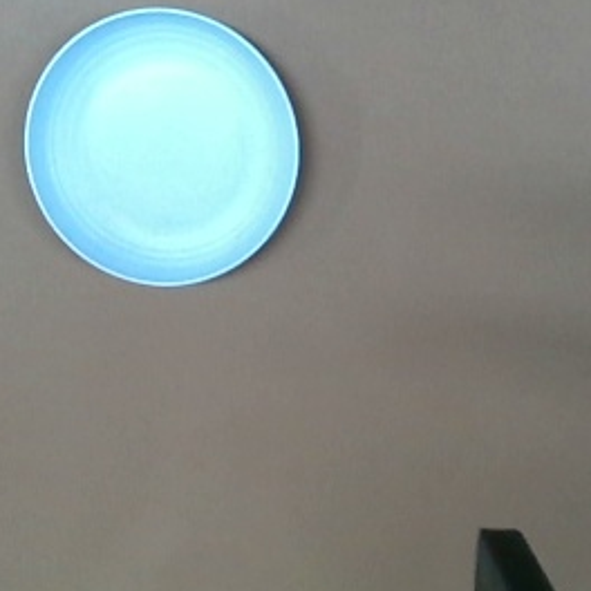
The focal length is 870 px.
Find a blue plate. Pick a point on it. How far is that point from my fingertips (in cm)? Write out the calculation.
Where the fingertips would meet: at (221, 579), depth ≈ 16.4 cm
Blue plate: at (162, 130), depth ≈ 63.0 cm
Forward = object depth - fingertip depth = 63.0 - 16.4 = 46.6 cm
Right of the fingertips ≈ -7.2 cm
Down from the fingertips ≈ -14.9 cm
Total distance = √(forward² + right² + down²) = √(46.6² + (-7.2)² + (-14.9)²) = 49.5 cm
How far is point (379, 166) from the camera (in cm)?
63.2
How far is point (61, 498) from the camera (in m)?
0.708
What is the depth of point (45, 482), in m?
0.706
